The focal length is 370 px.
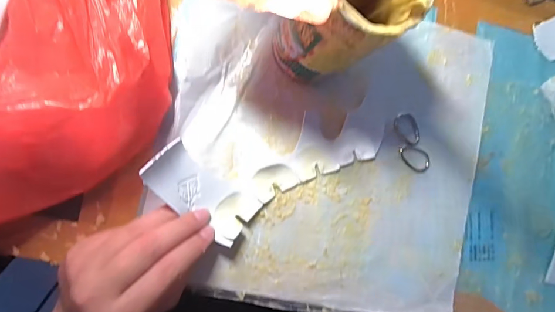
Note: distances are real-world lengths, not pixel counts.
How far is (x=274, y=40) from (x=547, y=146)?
0.871 ft

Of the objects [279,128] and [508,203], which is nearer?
[279,128]

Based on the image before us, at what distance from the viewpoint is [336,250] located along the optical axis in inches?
12.33

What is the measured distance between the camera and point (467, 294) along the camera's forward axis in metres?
0.344

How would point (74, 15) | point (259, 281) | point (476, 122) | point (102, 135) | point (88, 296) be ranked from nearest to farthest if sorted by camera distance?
point (74, 15), point (88, 296), point (102, 135), point (259, 281), point (476, 122)

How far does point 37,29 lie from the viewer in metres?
0.190

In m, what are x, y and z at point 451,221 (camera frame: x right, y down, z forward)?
(0.150, 0.057, 0.339)

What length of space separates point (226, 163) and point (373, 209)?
0.130m

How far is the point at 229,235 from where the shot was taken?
27.4cm

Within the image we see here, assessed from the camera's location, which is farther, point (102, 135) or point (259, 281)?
point (259, 281)

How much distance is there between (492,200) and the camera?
34.8 cm

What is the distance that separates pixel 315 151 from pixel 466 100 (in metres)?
0.149

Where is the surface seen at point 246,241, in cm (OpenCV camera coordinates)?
(-2.5, 6.8, 29.7)

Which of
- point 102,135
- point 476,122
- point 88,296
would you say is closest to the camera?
point 88,296

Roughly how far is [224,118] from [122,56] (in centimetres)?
12.0

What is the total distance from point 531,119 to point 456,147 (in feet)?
0.265

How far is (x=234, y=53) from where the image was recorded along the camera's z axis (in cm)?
29.3

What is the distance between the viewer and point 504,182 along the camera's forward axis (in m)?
0.351

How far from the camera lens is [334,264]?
0.313 metres

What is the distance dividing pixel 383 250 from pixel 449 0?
0.760ft

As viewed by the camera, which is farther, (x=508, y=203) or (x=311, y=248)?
(x=508, y=203)

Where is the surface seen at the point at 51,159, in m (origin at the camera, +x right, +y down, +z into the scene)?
(-0.149, 0.002, 0.230)

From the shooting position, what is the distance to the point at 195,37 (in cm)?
27.0
